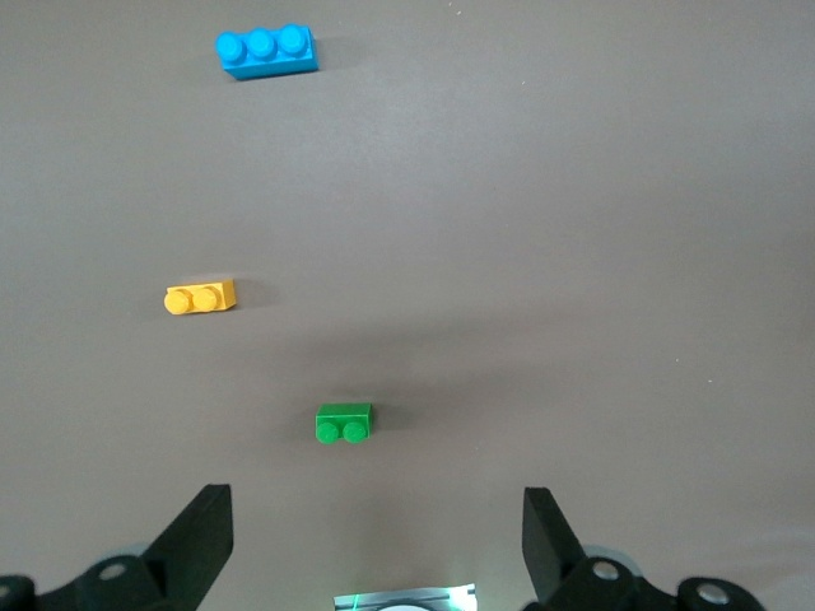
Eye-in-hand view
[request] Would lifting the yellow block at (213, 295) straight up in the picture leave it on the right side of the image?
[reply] no
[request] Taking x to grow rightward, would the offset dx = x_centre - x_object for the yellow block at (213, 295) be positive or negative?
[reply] positive
